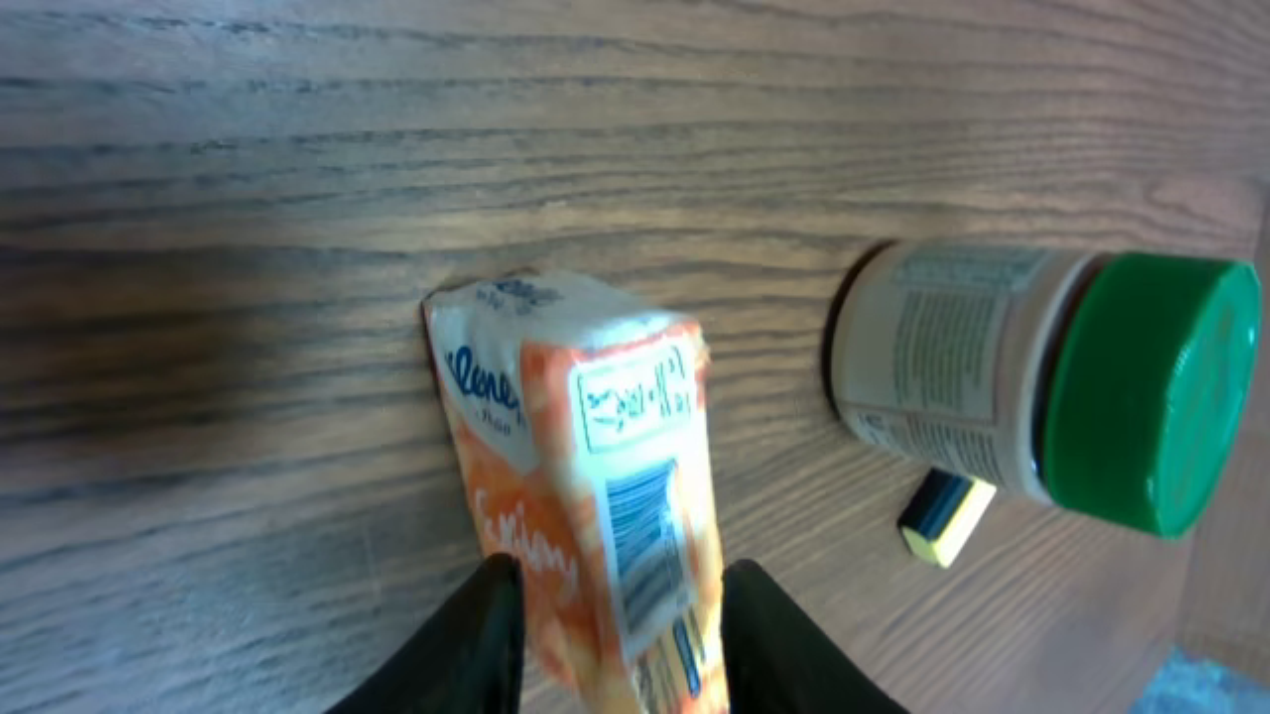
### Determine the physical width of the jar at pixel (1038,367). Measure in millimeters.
61 millimeters

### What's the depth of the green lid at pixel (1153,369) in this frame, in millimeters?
130 millimeters

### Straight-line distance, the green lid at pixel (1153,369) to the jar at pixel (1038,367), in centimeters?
2.1 centimeters

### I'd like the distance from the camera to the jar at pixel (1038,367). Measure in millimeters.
146 millimeters

